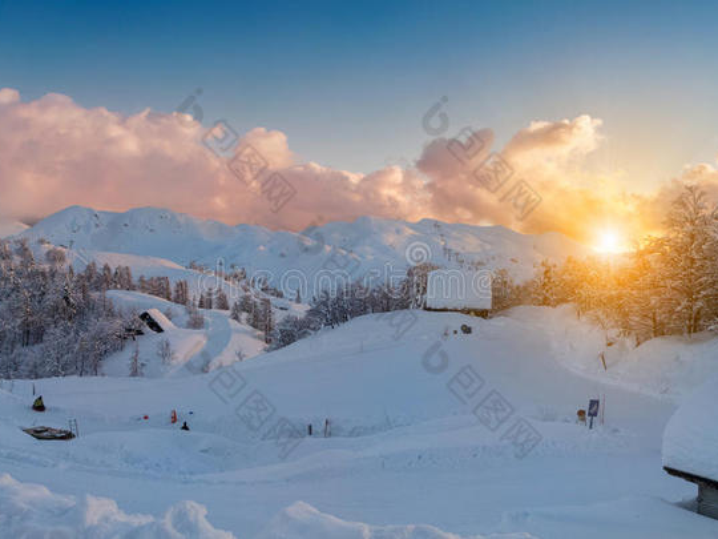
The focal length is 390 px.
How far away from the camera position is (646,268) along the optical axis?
100 feet

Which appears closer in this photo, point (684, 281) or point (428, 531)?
point (428, 531)

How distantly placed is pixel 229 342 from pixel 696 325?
72.5m

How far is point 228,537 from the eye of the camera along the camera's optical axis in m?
4.79

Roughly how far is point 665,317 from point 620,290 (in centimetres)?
403

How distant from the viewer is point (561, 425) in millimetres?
17118

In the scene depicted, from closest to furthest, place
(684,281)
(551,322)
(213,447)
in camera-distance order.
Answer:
(213,447), (684,281), (551,322)

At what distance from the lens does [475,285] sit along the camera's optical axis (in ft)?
218

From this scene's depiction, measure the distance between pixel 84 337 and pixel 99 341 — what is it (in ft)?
8.33

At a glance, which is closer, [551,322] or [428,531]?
[428,531]

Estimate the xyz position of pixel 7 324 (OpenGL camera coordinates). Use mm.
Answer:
(-64251, -9993, -70877)

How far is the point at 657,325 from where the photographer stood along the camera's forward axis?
98.1 feet

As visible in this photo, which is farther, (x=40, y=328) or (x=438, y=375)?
(x=40, y=328)

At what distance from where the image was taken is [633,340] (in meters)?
31.8

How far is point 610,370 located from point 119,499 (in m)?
30.6

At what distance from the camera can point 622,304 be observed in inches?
1232

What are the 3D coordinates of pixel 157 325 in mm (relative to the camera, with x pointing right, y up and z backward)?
(-40843, -11359, -79071)

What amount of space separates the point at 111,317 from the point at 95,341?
44.1 feet

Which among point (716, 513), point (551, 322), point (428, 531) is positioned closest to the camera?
point (428, 531)

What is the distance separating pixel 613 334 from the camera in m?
34.9

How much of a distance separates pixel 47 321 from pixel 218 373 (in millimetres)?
63109

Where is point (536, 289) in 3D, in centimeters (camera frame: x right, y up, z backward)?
(3448, -391, -7679)

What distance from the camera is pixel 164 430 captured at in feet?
68.2
